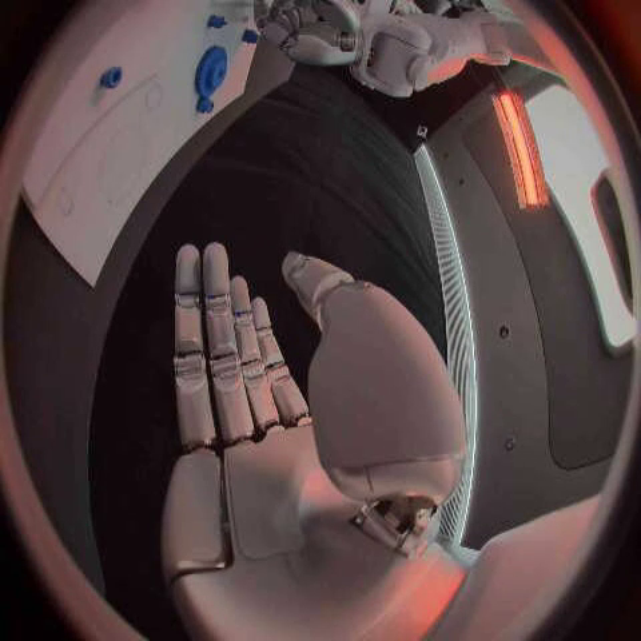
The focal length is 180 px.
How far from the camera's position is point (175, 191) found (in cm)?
22.3

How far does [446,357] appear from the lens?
3.458 ft

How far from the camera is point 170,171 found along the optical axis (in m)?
0.178
